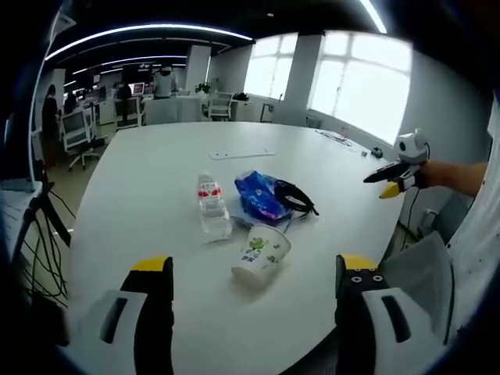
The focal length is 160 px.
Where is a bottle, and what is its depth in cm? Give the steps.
Pixel: (211, 206)
Edges: (199, 210), (224, 204)
Size in the image = √((224 - 199)² + (210 - 204)²) = 26 px
Actual size ≈ 4.8 cm
Depth = focal length · actual size / size in the image = 160 · 4.8 / 26 = 29.5 cm
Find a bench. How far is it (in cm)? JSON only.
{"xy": [148, 172], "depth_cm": 42.3}
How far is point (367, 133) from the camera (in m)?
1.946
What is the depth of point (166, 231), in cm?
27.3
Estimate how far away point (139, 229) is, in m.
0.257
